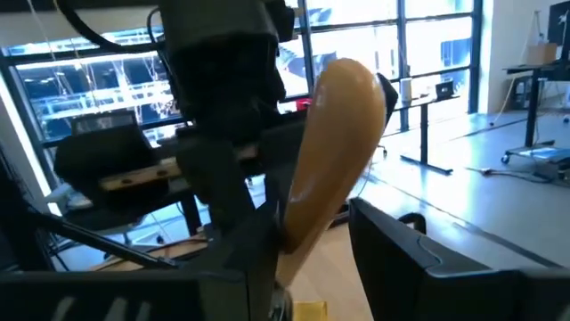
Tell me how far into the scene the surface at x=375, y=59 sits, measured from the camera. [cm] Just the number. 417.3
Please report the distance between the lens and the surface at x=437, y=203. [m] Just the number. 2.568
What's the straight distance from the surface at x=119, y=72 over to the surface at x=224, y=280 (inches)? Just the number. 139.4
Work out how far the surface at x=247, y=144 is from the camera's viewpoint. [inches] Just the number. 7.0
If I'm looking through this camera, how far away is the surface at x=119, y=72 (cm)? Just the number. 297.9
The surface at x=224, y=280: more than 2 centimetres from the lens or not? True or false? true
